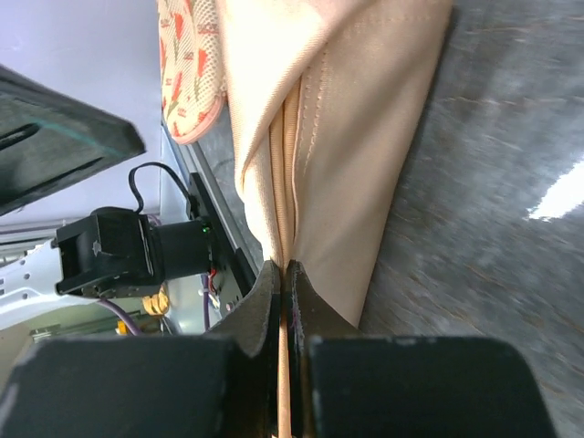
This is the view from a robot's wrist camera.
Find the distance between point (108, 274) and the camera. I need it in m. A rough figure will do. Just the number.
0.32
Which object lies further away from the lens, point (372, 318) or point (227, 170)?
point (227, 170)
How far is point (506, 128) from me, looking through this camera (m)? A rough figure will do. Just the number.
0.12
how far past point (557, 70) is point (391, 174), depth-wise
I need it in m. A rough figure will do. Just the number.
0.05
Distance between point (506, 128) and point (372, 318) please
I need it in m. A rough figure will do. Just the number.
0.12
